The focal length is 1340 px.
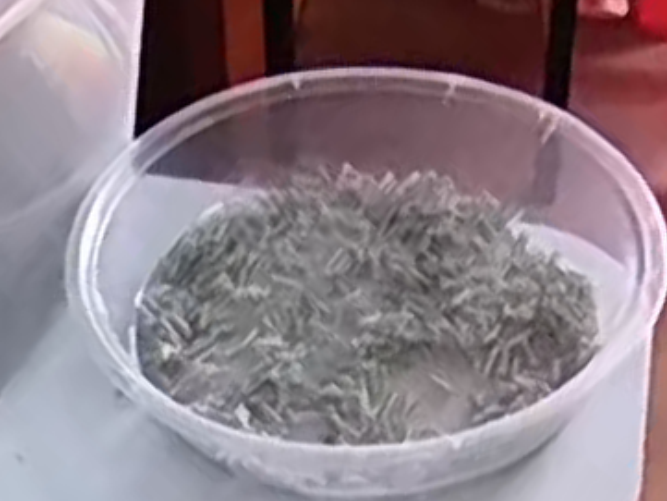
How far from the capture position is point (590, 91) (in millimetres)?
2307

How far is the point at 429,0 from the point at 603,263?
1543 millimetres

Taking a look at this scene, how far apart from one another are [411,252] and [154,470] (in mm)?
126

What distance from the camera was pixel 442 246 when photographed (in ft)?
1.56

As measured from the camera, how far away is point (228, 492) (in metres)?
0.40

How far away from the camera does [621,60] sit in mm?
2251

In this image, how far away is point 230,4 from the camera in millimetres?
1587

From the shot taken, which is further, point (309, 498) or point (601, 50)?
point (601, 50)

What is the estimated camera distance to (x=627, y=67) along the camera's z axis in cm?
224.9

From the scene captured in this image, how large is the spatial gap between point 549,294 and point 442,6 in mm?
1574

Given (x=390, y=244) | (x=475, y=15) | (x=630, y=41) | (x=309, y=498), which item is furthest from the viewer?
(x=630, y=41)

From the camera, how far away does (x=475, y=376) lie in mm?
431

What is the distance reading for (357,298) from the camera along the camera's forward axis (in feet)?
1.51

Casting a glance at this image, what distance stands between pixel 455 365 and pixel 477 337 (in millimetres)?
15

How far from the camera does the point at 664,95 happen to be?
225.7 centimetres

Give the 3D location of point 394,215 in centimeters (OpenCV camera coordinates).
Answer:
(2.2, -1.3, 49.4)

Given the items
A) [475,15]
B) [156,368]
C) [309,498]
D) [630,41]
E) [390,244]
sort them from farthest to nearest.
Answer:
[630,41] → [475,15] → [390,244] → [156,368] → [309,498]

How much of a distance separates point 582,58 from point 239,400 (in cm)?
194.3

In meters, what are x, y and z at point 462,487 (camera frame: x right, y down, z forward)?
(0.038, 0.069, 0.392)

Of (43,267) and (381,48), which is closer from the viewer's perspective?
(43,267)

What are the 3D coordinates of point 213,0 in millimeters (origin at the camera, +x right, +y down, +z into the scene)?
(-141, -292, 1565)

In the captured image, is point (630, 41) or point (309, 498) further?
point (630, 41)

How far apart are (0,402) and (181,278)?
7.5 centimetres
